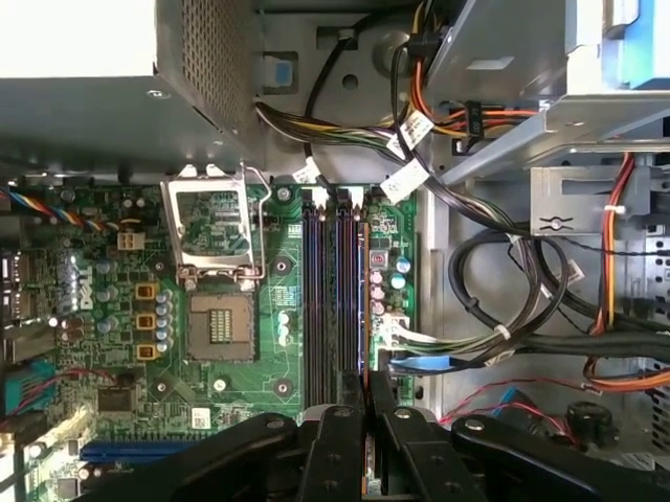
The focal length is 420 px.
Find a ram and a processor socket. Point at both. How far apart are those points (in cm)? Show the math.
Ram: at (362, 304), depth ≈ 24.4 cm
Processor socket: at (219, 325), depth ≈ 25.3 cm
Difference across the image ≈ 8.8 cm
Depth difference = 25.3 - 24.4 = 0.9 cm
Distance = √(difference across the image² + depth difference²) = √(8.8² + 0.9²) = 8.8 cm
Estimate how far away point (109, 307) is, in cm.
25.4
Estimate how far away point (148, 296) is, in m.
0.246
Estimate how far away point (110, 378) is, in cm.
25.4
